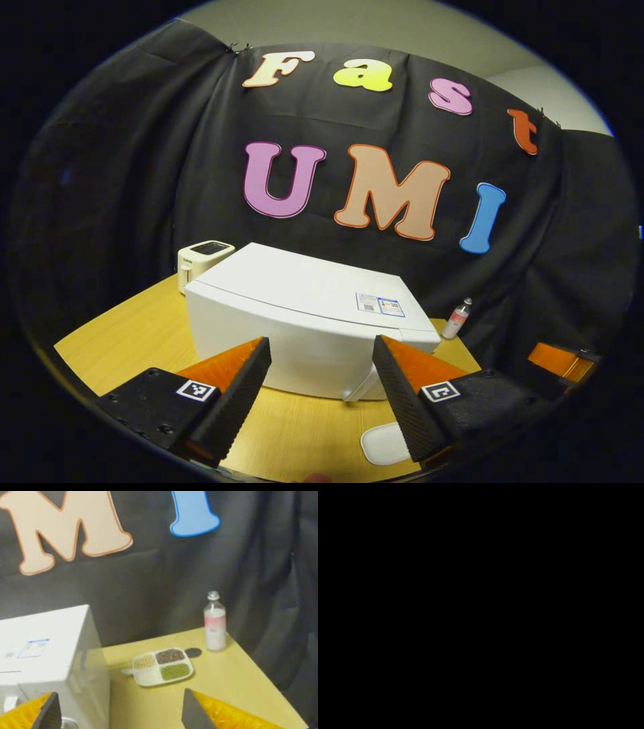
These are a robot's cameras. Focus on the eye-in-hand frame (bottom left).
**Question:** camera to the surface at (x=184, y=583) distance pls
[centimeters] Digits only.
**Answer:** 76.4

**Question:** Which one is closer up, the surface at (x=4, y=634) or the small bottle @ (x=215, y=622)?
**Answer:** surface at (x=4, y=634)

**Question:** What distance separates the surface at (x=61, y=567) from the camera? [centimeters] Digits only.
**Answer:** 67.3

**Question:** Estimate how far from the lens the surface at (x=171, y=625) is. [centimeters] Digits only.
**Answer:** 81.3

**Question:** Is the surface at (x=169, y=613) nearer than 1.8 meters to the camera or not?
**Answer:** yes

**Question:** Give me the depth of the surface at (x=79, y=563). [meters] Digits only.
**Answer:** 0.680

